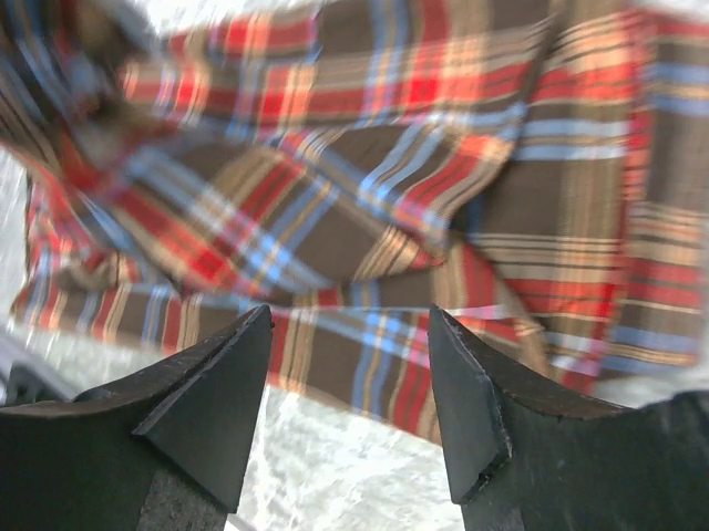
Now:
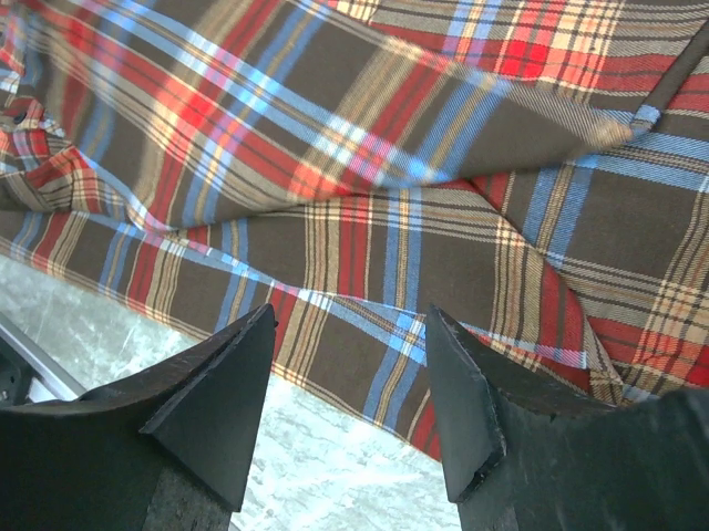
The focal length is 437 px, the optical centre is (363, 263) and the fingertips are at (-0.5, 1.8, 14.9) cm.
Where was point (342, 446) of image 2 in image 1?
[345, 444]
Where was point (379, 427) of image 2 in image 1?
[369, 417]
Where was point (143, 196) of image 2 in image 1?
[165, 258]
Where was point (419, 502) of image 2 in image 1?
[415, 484]
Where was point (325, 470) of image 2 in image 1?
[334, 470]
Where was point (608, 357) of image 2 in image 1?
[529, 311]
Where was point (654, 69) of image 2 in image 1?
[513, 75]
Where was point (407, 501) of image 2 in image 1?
[405, 486]
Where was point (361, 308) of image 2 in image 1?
[339, 315]
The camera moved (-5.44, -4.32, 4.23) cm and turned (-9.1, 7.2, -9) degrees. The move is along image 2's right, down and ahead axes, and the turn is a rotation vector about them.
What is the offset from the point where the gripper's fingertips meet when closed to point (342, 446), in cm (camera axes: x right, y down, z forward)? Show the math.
Match in image 1: (345, 444)
Lens distortion: small
With the camera's turn undone = (345, 444) rotated by (9.1, -7.2, 9) degrees = (270, 361)
Disparity in y = 361 - 446 = -85 px
Pixels from centre = 361 - 263 = 98 px
Depth = (focal length × move down - pixels from centre × move ahead) / disparity = (437 × (-4.32) - 98 × 4.23) / (-85) = (-1887.84 - 414.54) / (-85) = -2302.38 / (-85) = 27.1 cm
Right of the camera ≈ -1.3 cm
Down from the camera ≈ 11.5 cm
From the fingertips = (right, down, depth) - fingertips = (-1.3, 11.5, 27.1) - (-0.5, 1.8, 14.9) = (-0.8, 9.7, 12.2) cm
Between the fingers? no
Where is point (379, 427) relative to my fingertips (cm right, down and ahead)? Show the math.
Match in image 1: (369, 417)
Lens distortion: small
With the camera's turn undone = (369, 417) rotated by (9.1, -7.2, 9) degrees = (297, 339)
Disparity in y = 339 - 427 = -88 px
Pixels from centre = 339 - 263 = 76 px
Depth = (focal length × move down - pixels from centre × move ahead) / disparity = (437 × (-4.32) - 76 × 4.23) / (-88) = (-1887.84 - 321.48) / (-88) = -2209.32 / (-88) = 25.1 cm
Right of the camera = (x - centre x) × depth / focal length = (379 - 363) × 25.1 / 437 = 0.9 cm
Down from the camera = (y - centre y) × depth / focal length = (427 - 263) × 25.1 / 437 = 9.4 cm
From the fingertips = (right, down, depth) - fingertips = (0.9, 9.4, 25.1) - (-0.5, 1.8, 14.9) = (1.4, 7.6, 10.2) cm
Between the fingers? no
